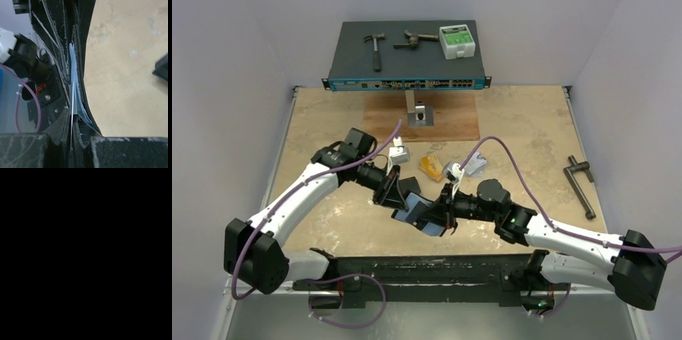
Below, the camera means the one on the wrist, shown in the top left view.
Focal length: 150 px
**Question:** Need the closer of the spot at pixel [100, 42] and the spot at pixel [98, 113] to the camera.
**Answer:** The spot at pixel [98, 113].

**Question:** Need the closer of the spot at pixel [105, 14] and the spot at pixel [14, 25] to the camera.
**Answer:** The spot at pixel [105, 14].

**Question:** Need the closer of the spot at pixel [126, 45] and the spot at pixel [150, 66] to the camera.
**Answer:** The spot at pixel [150, 66].

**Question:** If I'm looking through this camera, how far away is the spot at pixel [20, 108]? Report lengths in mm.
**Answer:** 464 millimeters.

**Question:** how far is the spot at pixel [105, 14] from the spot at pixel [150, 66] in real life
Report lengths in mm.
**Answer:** 245 millimeters.

